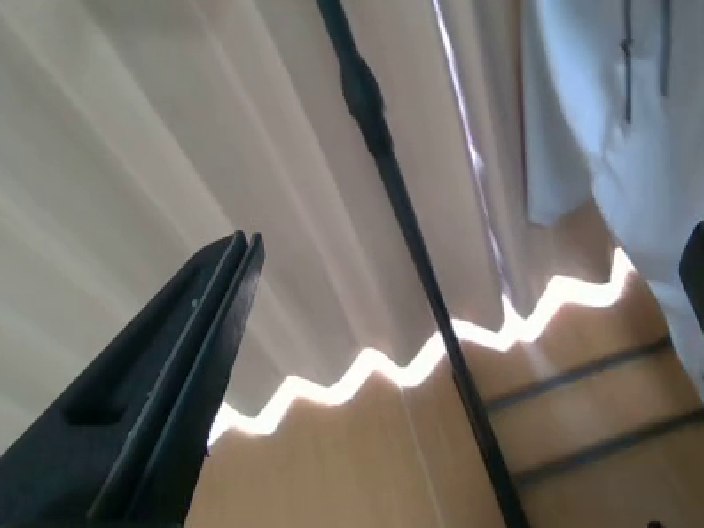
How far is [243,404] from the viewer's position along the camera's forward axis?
1255 millimetres

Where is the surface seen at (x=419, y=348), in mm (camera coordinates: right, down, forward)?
(145, 179, 1220)

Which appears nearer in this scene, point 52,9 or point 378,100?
point 378,100

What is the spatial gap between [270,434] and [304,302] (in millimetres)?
403

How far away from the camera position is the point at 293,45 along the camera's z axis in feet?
2.397

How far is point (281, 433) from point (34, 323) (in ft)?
1.767

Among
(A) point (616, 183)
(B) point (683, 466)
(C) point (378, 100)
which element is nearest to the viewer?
(C) point (378, 100)

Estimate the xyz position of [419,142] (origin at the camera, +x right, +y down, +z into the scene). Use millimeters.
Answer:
(101, -179, 852)

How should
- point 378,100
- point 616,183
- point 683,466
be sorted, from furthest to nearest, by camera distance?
1. point 683,466
2. point 616,183
3. point 378,100

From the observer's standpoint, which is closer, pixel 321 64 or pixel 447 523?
pixel 321 64

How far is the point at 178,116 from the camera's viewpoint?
30.39 inches

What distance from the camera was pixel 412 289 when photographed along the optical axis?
3.537 feet

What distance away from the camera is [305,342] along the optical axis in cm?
114.9

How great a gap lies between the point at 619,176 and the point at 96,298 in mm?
791

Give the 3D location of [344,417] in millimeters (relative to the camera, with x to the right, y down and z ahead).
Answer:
(-12, 332, 1258)

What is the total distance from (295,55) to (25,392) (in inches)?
30.70

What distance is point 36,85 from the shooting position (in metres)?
0.723

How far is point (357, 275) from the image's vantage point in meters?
1.025

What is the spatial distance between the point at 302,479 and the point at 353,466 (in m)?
0.112

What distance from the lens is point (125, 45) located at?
0.702 metres

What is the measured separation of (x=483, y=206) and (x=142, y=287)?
0.564 metres

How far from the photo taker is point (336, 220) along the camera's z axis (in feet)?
3.008

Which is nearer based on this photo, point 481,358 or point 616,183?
point 616,183
